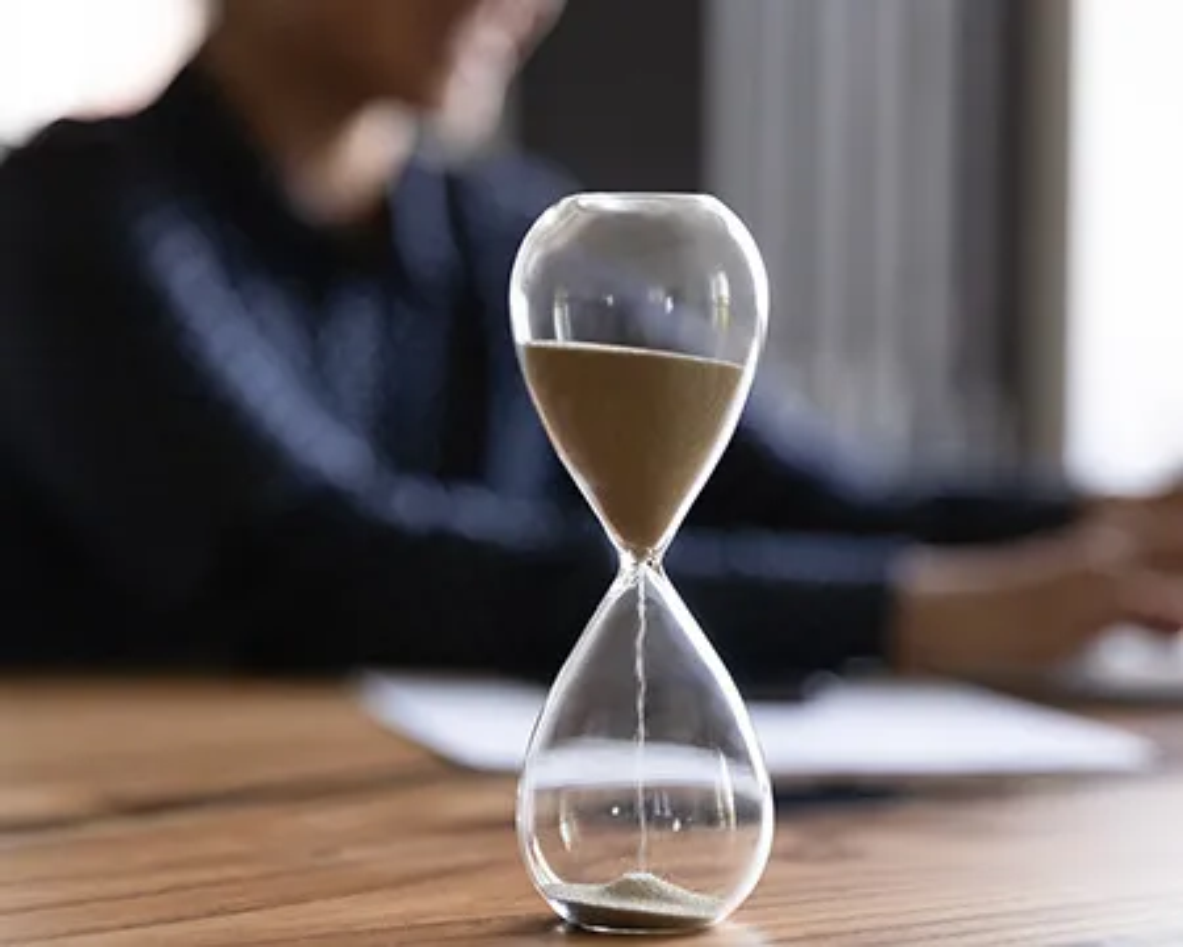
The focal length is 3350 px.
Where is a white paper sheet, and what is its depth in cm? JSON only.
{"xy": [792, 729], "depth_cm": 112.1}
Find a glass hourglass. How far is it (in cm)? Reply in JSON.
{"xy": [642, 653], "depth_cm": 82.2}
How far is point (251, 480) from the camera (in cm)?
132.9
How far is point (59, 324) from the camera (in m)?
1.415
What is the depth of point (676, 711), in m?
0.818
